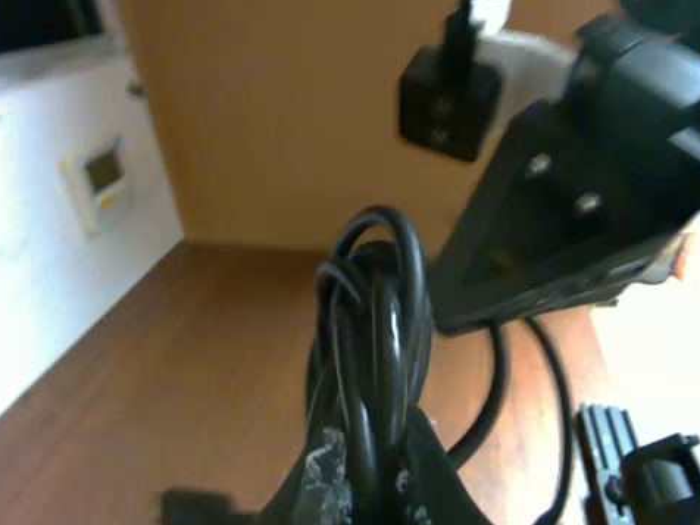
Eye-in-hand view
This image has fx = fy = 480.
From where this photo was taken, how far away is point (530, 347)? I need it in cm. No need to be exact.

Around 70 cm

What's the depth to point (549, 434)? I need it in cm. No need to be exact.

Around 57 cm

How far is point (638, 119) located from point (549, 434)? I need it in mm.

Around 528 mm

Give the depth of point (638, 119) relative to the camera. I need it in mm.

Around 138 mm

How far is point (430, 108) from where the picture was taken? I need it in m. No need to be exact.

Around 0.21 m

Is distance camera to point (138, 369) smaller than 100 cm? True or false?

True

